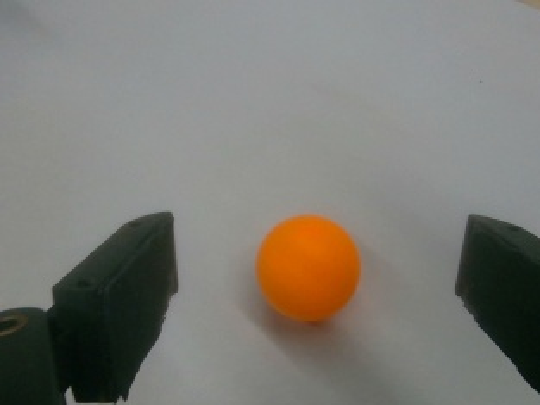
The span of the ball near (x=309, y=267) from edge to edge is 4 centimetres.
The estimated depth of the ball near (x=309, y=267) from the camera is 13 centimetres.
